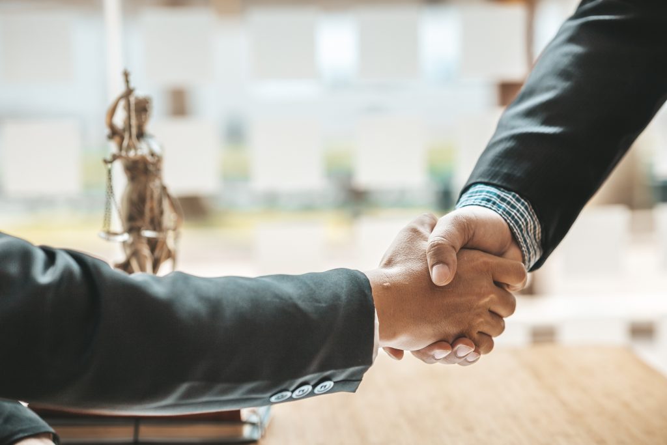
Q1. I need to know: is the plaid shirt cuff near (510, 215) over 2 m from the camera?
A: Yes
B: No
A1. B

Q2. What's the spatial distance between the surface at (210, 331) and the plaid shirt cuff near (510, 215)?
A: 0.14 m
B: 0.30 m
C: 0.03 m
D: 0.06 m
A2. B

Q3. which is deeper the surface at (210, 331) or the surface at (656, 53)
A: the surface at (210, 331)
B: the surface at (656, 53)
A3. B

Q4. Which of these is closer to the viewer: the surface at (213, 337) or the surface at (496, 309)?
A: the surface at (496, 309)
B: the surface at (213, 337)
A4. B

